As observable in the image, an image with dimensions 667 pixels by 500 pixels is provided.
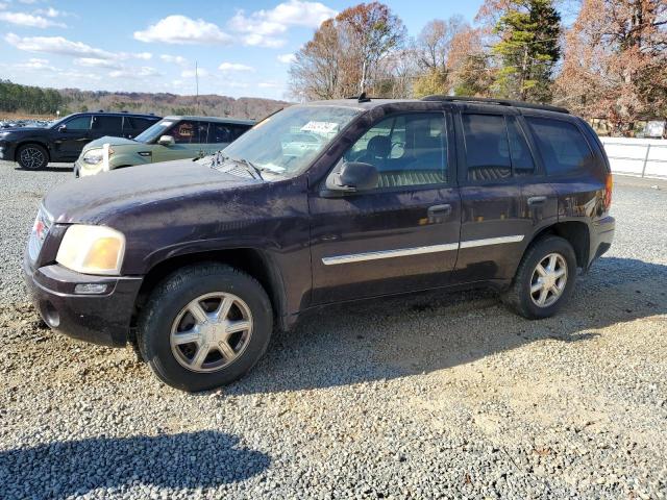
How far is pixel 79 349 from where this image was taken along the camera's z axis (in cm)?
355

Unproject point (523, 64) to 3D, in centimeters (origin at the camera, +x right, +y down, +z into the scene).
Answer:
(1549, -1515, 4188)

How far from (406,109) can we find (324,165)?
89 centimetres

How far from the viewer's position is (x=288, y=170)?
3.44 m

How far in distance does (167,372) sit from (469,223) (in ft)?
7.79

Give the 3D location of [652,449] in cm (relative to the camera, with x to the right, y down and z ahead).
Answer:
(177, 111, 285)

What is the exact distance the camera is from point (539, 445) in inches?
112

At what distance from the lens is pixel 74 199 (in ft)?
10.4

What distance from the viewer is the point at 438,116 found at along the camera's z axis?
155 inches

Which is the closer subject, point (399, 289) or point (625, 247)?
point (399, 289)

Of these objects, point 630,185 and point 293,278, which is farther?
point 630,185

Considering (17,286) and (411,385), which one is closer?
(411,385)

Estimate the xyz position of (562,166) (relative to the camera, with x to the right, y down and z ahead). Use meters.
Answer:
(2.00, -0.73, 4.49)

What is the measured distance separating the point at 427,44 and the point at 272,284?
65.7m

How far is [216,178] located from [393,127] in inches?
52.1

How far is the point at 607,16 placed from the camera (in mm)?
28641

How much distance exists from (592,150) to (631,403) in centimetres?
241

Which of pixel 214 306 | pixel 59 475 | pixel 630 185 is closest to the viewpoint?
pixel 59 475

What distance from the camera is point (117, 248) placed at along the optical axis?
2820mm

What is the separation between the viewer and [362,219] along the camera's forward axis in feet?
11.3

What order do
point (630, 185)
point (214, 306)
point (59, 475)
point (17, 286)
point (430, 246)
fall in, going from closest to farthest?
point (59, 475) → point (214, 306) → point (430, 246) → point (17, 286) → point (630, 185)

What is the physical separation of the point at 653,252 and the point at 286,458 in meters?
6.72

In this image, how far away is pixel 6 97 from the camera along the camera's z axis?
1969 inches
